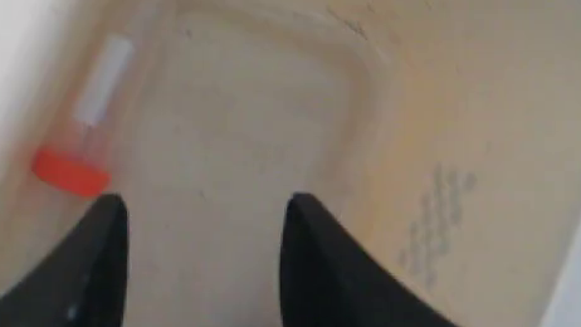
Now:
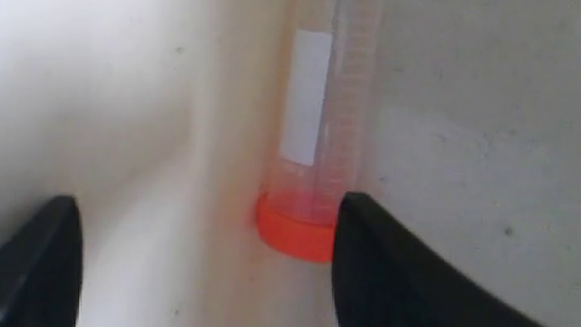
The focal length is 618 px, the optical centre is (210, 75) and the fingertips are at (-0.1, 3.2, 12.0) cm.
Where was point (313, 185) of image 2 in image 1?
[88, 141]
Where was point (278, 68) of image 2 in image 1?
[88, 55]
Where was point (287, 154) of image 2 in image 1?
[77, 115]
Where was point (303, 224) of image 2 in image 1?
[79, 163]
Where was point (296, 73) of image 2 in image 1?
[101, 60]
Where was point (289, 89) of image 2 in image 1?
[92, 70]
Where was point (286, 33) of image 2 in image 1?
[98, 34]
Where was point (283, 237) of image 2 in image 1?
[60, 171]
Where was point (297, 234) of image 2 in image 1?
[72, 170]
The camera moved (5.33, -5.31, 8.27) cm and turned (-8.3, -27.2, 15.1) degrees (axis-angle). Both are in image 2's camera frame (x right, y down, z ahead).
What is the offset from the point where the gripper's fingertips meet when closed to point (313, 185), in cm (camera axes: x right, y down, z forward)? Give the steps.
Same point in image 1: (88, 141)
Lens distortion: small
Corrected for the turn = (88, 141) rotated by (8.3, 27.2, -15.1) degrees = (394, 41)
Shift in y = 41 - 185 = -144 px
Pixels from centre = 41 - 75 = -34 px
Depth = (focal length × move down - pixels from centre × move ahead) / shift = (618 × (-5.31) - (-34) × 8.27) / (-144) = (-3281.58 - (-281.18)) / (-144) = -3000.4 / (-144) = 20.8 cm
Right of the camera = (x - centre x) × depth / focal length = (313 - 210) × 20.8 / 618 = 3.5 cm
Down from the camera = (y - centre y) × depth / focal length = (185 - 75) × 20.8 / 618 = 3.7 cm
Offset = (right, down, depth) - fingertips = (3.5, 3.7, 20.8) - (-0.1, 3.2, 12.0) = (3.6, 0.5, 8.8) cm
Between the fingers? no
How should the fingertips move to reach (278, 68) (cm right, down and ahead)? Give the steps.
Same point in image 1: (88, 55)
Lens distortion: small
Corrected for the turn = (88, 55) rotated by (8.3, 27.2, -15.1) degrees = (371, -44)
Shift in y = -44 - 68 = -112 px
Pixels from centre = -44 - 75 = -119 px
Depth = (focal length × move down - pixels from centre × move ahead) / shift = (618 × (-5.31) - (-119) × 8.27) / (-112) = (-3281.58 - (-984.13)) / (-112) = -2297.45 / (-112) = 20.5 cm
Right of the camera = (x - centre x) × depth / focal length = (278 - 210) × 20.5 / 618 = 2.3 cm
Down from the camera = (y - centre y) × depth / focal length = (68 - 75) × 20.5 / 618 = -0.2 cm
Offset = (right, down, depth) - fingertips = (2.3, -0.2, 20.5) - (-0.1, 3.2, 12.0) = (2.4, -3.4, 8.5) cm
Between the fingers? no
